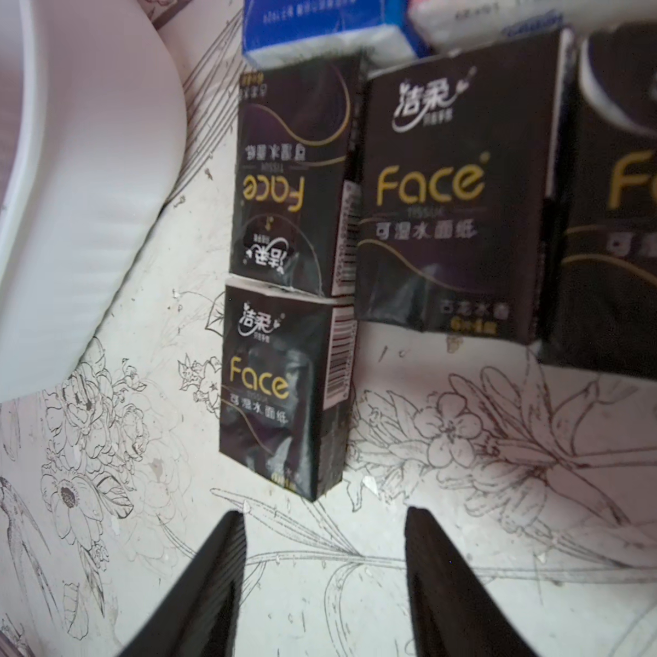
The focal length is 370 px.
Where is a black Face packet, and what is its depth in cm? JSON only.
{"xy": [464, 115], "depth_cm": 8.4}
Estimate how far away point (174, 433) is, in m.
0.20
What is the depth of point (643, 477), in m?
0.09
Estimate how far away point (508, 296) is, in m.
0.08
